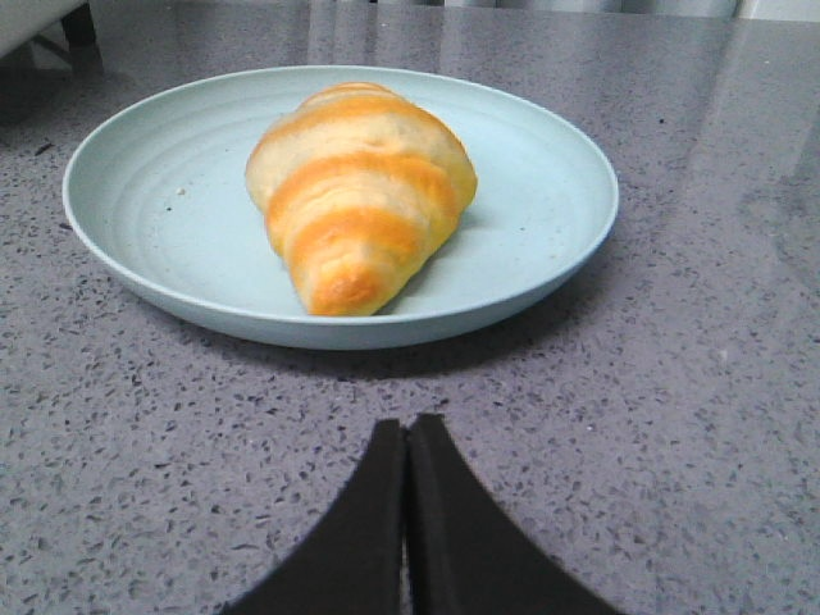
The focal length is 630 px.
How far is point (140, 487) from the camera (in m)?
0.156
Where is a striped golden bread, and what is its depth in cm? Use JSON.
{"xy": [360, 180], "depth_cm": 21.0}
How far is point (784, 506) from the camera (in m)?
0.161
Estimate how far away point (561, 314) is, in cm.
21.9
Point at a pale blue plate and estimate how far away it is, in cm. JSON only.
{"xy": [158, 204], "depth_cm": 25.1}
